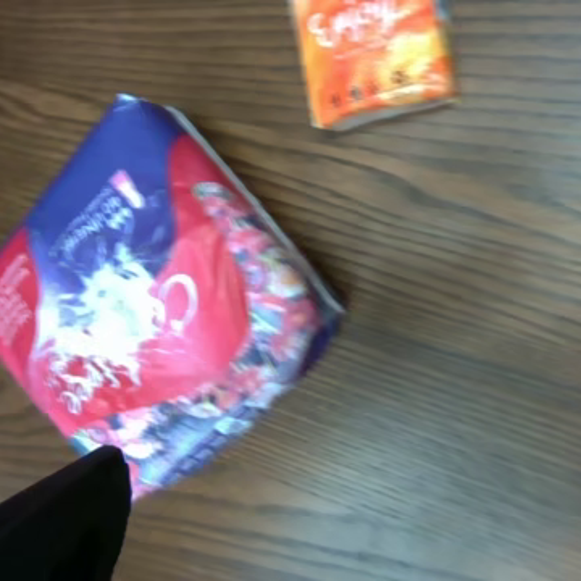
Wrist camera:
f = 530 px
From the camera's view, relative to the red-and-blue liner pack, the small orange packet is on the right.
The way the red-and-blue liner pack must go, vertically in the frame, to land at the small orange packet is up.
